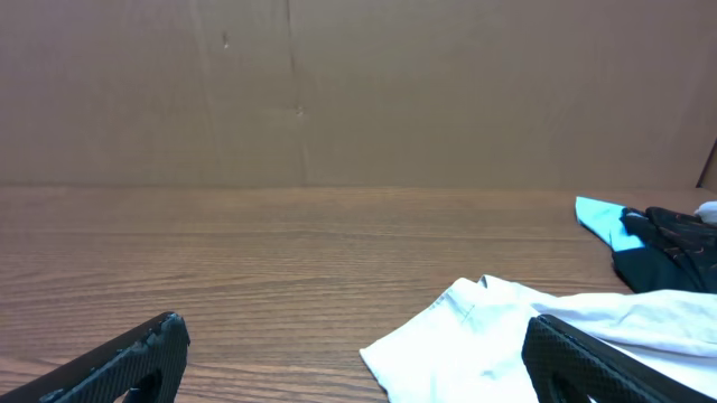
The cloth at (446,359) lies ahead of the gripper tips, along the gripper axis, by 14.8 centimetres.
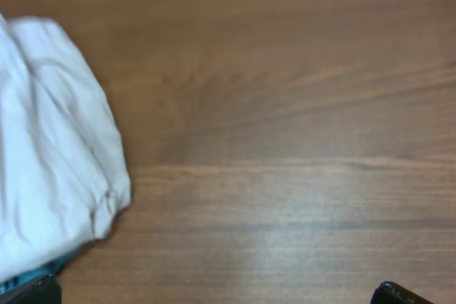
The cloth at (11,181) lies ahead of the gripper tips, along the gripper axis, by 19.2 centimetres.
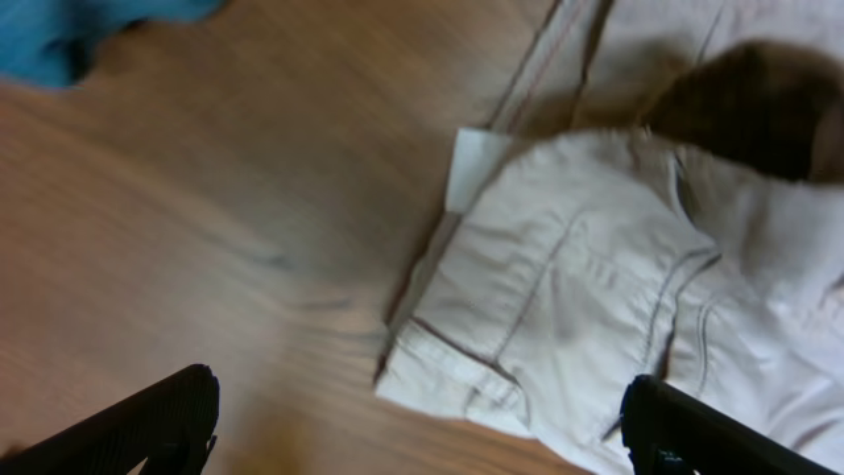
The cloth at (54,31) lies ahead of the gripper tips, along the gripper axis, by 7.1 centimetres.
